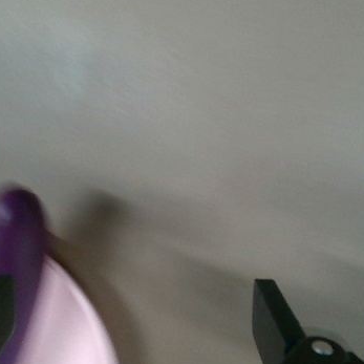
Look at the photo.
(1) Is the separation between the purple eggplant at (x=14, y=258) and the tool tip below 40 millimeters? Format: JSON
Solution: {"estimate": false}
